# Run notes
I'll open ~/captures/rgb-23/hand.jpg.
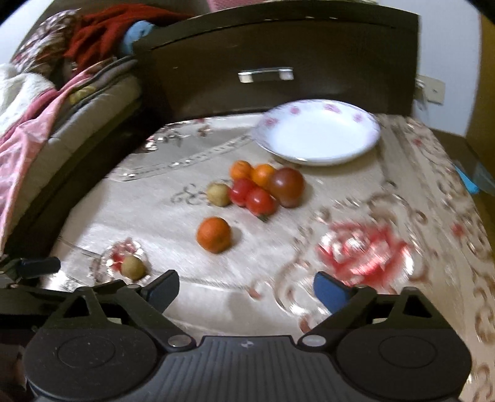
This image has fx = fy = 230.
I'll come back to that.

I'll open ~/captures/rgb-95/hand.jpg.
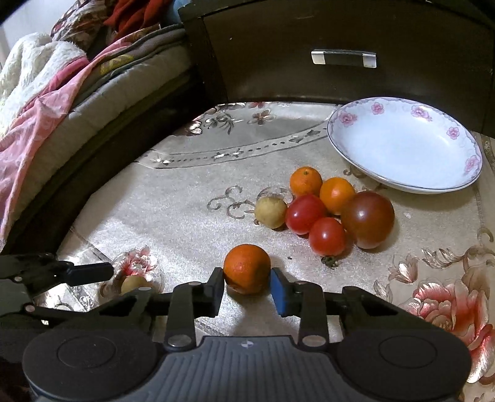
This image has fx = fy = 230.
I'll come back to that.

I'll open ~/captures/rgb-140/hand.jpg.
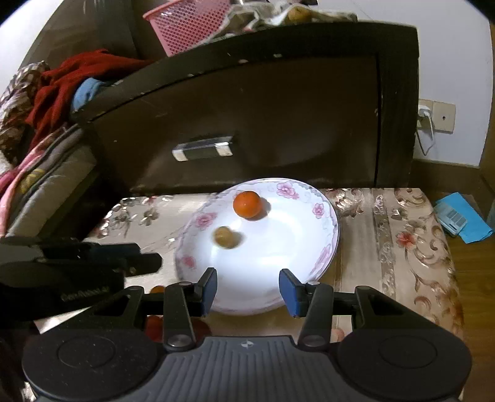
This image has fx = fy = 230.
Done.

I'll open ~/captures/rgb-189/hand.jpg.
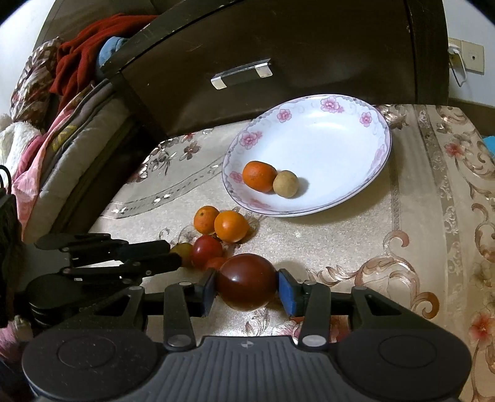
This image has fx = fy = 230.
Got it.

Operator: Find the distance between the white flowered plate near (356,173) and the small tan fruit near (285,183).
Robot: approx. 6.9 centimeters
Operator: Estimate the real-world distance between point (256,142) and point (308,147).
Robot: approx. 6.9 centimeters
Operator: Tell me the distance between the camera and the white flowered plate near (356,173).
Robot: approx. 19.6 centimeters
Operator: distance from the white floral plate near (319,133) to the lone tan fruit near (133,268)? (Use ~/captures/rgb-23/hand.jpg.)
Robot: approx. 31.8 centimeters
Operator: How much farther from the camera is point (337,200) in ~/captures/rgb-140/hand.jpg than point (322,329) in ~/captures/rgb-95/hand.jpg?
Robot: 21.5 centimeters
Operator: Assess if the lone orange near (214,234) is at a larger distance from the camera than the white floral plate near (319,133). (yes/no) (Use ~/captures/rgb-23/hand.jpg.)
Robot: no
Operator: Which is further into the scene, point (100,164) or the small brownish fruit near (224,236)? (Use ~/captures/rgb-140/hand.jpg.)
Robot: point (100,164)
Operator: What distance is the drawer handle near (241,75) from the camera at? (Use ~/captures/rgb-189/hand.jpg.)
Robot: approx. 26.1 centimeters
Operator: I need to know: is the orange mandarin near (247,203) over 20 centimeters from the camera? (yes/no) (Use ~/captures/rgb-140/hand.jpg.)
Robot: yes
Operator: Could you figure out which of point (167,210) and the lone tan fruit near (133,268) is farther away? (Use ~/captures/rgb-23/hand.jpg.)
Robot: point (167,210)
